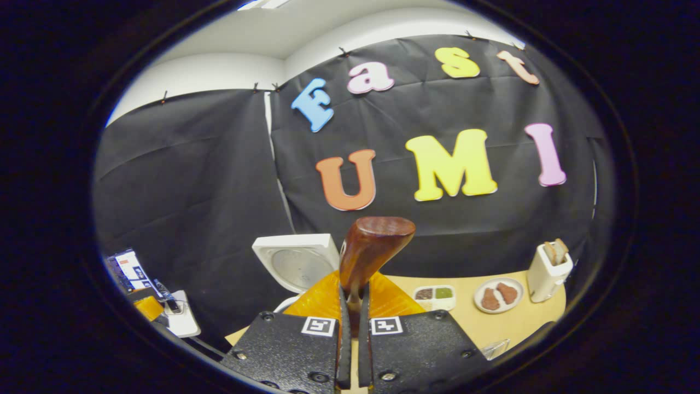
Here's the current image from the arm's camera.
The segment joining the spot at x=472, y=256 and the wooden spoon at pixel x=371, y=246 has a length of 80.0 centimetres.
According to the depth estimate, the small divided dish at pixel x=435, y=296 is 50.9 centimetres from the camera.
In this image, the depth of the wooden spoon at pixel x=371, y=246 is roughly 8.0 centimetres.
